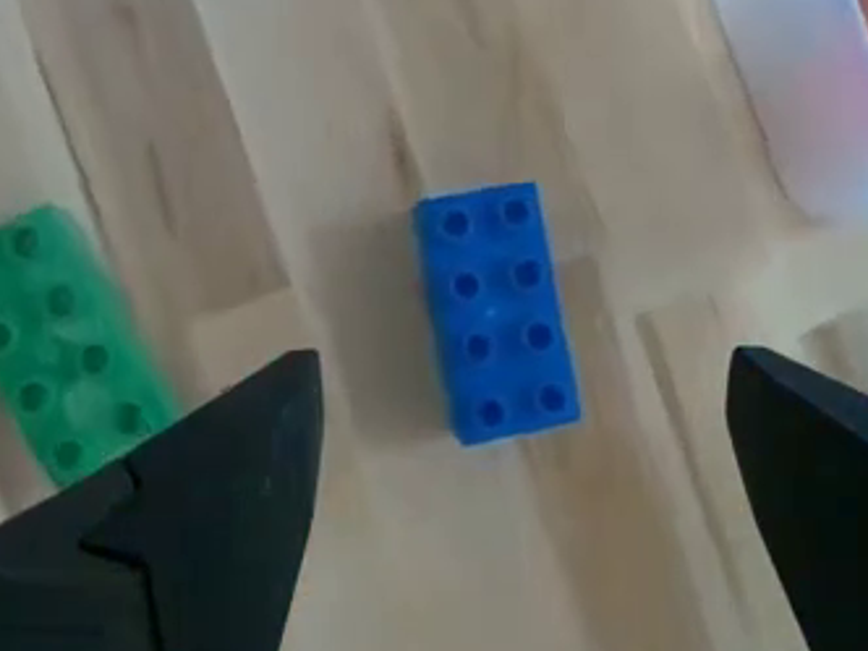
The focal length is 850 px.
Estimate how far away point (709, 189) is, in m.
0.251
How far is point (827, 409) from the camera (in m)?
0.085
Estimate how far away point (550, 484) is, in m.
0.237
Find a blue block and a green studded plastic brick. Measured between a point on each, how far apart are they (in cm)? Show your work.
Blue block: pixel (482, 244), depth ≈ 22.0 cm
Green studded plastic brick: pixel (35, 301), depth ≈ 20.2 cm
Difference in the image plane ≈ 10.9 cm
Depth difference = 22.0 - 20.2 = 1.8 cm
Distance = √(difference in the image plane² + depth difference²) = √(10.9² + 1.8²) = 11.0 cm
